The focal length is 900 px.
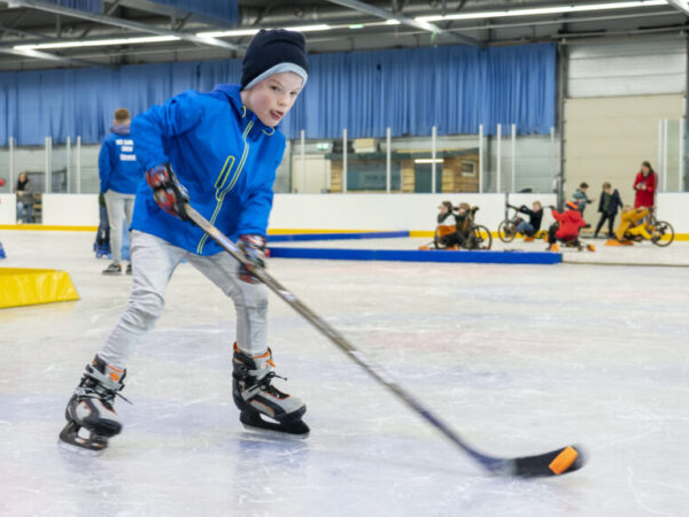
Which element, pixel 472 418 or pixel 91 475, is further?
pixel 472 418

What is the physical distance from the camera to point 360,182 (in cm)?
1937

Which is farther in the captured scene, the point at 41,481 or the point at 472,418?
the point at 472,418

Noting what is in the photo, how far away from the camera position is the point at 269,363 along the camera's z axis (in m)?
2.61

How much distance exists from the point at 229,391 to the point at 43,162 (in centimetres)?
2143

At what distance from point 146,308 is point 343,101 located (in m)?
18.8

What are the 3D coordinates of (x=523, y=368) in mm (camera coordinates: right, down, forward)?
(683, 419, 3456)

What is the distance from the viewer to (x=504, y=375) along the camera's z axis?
331cm

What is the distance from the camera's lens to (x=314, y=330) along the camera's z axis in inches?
176

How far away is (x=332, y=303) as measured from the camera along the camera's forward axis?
226 inches

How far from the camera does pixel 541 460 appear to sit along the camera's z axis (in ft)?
6.78

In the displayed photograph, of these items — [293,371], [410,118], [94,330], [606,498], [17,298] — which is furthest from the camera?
[410,118]

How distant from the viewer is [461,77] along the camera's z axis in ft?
65.0

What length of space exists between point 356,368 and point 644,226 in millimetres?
11791

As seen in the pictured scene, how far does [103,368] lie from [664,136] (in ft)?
51.2

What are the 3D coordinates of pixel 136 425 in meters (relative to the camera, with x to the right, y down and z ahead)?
(-0.59, 0.47, 2.56)

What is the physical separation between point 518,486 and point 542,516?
7.8 inches

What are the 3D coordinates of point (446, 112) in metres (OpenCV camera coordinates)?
(2.22, -3.20, 19.74)

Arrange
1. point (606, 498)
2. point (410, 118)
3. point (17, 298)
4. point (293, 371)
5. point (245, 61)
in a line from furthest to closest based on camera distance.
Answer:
1. point (410, 118)
2. point (17, 298)
3. point (293, 371)
4. point (245, 61)
5. point (606, 498)

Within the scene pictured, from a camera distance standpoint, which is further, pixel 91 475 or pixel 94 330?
pixel 94 330

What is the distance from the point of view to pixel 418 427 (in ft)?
8.36

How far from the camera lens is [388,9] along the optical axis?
17372 mm

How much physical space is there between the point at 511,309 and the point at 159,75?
19.1 meters
